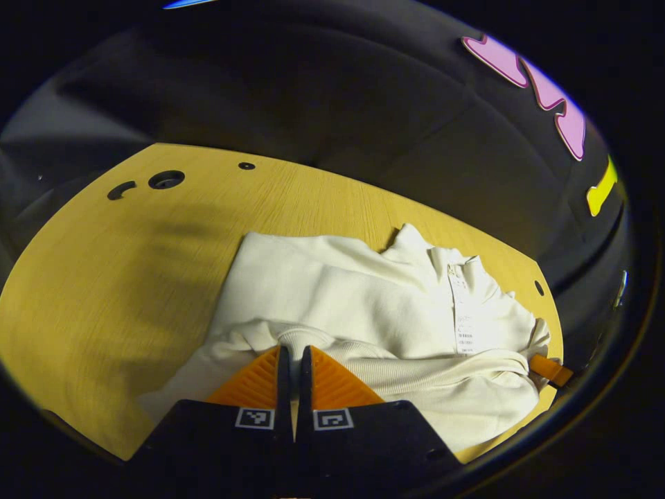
> what depth is the spot at <393, 280> at
Report lengths in centimetres.
21.3 cm
> Please determine how far apart the wooden table near <118, 291> and the spot at <390, 134> are. Report lengths in centimetres.
37.3 cm
> The spot at <201, 177> and the spot at <163, 113>: distance (centimetres)?
18.8 cm
> Is it more than 30 cm from the camera to the spot at <107, 230>? (Y/N)
N
